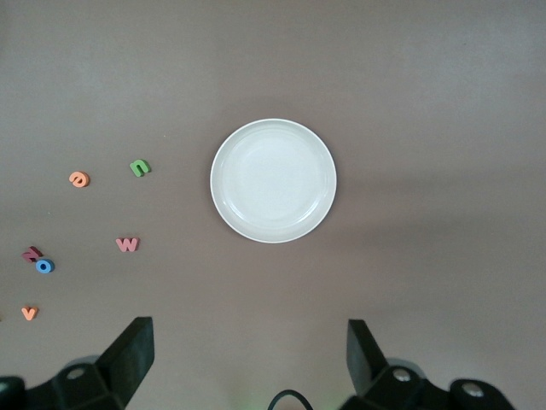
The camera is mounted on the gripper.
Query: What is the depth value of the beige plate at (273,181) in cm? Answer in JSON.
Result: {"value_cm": 53.7}
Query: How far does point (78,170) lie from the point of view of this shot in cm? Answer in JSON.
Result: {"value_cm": 53.3}
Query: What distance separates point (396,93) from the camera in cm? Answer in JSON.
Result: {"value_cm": 50.9}
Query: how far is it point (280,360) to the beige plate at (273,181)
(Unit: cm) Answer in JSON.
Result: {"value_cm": 34.6}
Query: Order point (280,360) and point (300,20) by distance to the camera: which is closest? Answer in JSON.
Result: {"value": "point (300,20)"}
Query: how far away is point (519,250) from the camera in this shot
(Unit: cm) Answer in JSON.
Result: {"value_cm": 57.6}
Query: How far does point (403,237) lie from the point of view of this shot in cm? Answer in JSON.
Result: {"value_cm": 56.7}
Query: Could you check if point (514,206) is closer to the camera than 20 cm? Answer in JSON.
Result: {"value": false}
